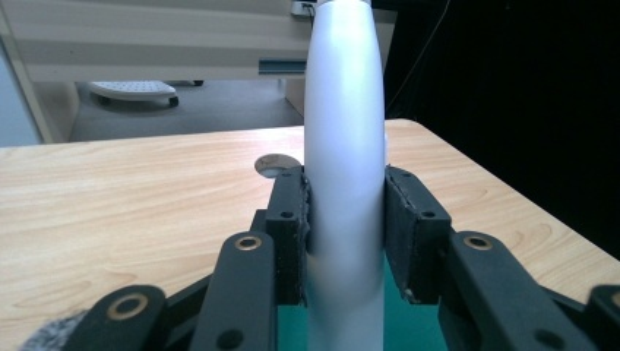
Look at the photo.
Prompt: how far the spot at 234,116 from the spot at 263,173
In cm, please. Roughly is fine. Say it as you would aloud.
Response: One hundred forty-eight centimetres.

Prompt: how far the spot at 557,138 from the spot at 530,173
In cm, please. Roughly is fine. Say it as you would aloud.
Response: Thirteen centimetres.

Prompt: how far the spot at 573,259 from the spot at 528,139
In cm, please. Roughly is fine. Say it as you would aloud.
Response: Eighty-nine centimetres.

Prompt: I'd like the distance from the camera to the spot at 557,138. In cm, please. Roughly is fine. Say it as you would aloud.
Response: Ninety-three centimetres.

